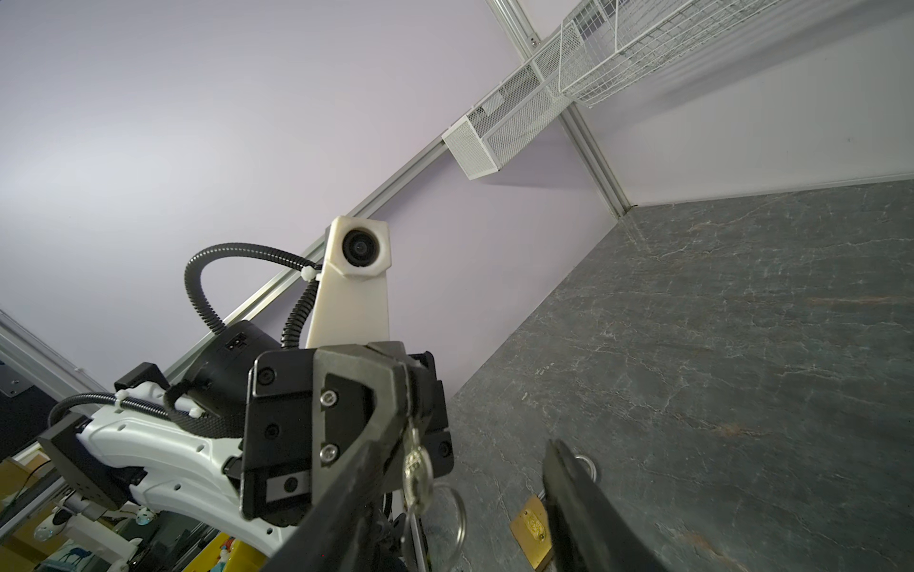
<question>From the wrist cam's point of view, where is the padlock located at (531, 521) relative to the gripper's aim, horizontally and vertically in centimetres? Just the number. Use signs: + is right and up.</question>
<answer>7.9, -29.9</answer>
<question>What forward distance along the approach axis separates the fingertips from the padlock located at (531, 521) in centimetres? Just the number.</question>
<answer>13.9</answer>
